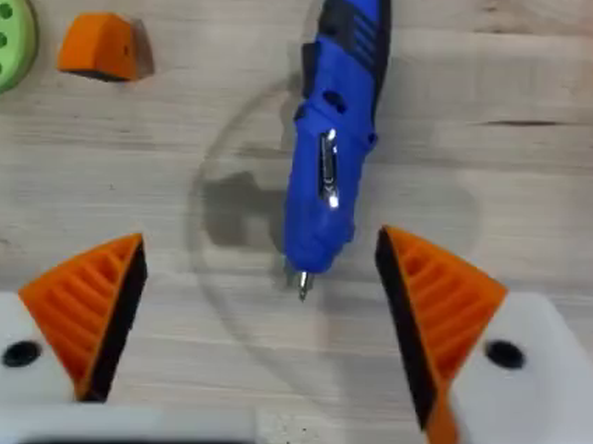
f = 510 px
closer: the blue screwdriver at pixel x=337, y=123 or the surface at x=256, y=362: the blue screwdriver at pixel x=337, y=123
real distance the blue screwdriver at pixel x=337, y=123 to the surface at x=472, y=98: 11 cm
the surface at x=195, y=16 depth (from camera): 35 cm
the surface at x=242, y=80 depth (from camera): 36 cm
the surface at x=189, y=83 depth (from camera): 36 cm
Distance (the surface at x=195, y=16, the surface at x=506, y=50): 21 cm
